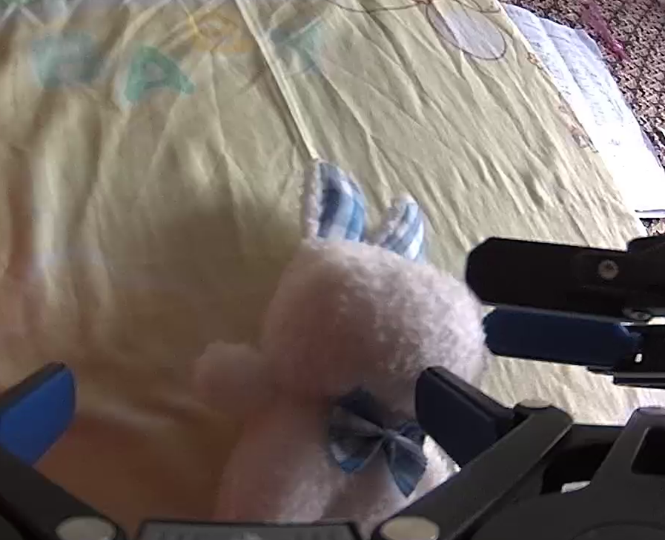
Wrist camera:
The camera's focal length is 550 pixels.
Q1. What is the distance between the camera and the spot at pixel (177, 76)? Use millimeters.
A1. 254

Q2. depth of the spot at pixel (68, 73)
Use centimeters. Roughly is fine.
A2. 23

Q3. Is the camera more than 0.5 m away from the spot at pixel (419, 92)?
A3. nope

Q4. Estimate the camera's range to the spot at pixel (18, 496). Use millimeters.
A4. 62

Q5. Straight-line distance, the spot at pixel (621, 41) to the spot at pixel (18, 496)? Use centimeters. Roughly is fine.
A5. 93

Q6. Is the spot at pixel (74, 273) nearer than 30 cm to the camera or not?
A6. yep

